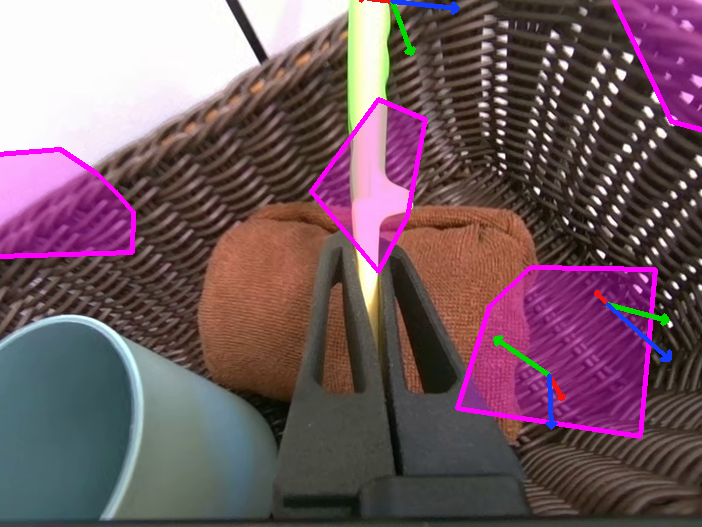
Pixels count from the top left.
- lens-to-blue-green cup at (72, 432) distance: 164 mm.
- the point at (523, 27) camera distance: 184 mm.
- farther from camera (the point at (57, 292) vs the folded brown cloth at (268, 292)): The point at (57, 292).
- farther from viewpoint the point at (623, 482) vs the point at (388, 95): The point at (388, 95).
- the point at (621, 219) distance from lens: 188 mm.
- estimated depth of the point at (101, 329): 128 mm.
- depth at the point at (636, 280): 193 mm.
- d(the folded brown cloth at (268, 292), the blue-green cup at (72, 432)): 87 mm.
